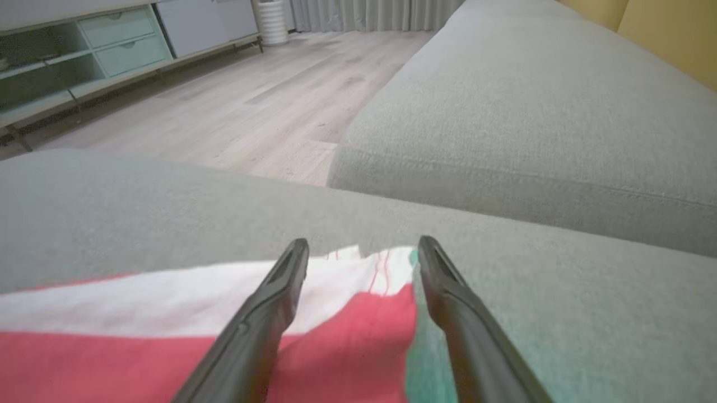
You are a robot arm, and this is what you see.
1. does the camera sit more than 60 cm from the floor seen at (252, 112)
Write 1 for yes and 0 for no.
1
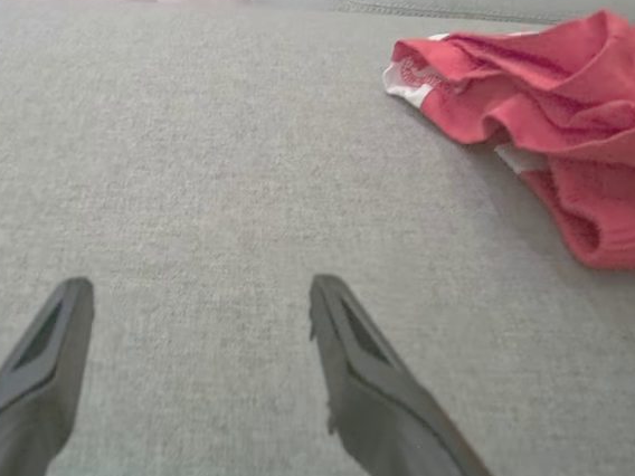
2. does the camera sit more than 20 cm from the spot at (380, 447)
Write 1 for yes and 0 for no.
0
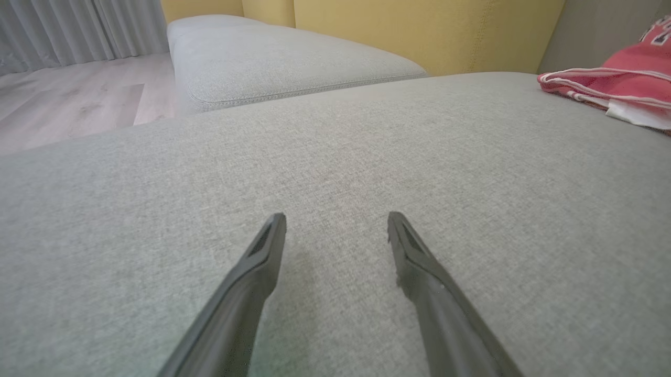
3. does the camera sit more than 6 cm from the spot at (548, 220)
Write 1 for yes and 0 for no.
1
